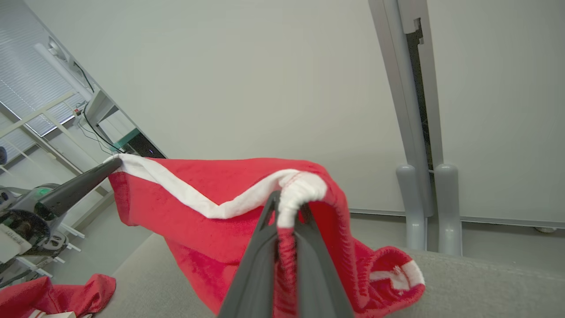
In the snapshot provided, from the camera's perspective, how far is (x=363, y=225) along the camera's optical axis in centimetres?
61.2

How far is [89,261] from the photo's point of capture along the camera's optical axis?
60.47 inches

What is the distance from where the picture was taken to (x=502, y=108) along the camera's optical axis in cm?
29.7

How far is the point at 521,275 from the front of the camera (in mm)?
163

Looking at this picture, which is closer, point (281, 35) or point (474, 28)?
point (474, 28)

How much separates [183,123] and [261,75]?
403 mm

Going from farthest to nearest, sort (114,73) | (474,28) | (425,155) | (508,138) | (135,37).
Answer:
(114,73) > (135,37) > (425,155) > (508,138) > (474,28)

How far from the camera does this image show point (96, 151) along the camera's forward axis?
2.290m

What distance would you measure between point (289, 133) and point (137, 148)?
67.29 inches

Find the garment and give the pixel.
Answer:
(212, 221)

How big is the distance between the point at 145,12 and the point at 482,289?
2.399 ft

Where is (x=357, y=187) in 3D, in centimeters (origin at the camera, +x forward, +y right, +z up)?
(56.1, 19.3, -2.8)

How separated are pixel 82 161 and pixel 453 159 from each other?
3.067 metres

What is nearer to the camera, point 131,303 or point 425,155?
point 131,303

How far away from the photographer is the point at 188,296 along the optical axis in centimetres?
28.2

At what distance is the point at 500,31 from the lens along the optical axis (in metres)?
0.244

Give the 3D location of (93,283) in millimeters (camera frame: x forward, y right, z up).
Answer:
(377, -338, -190)

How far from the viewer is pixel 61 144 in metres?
2.104
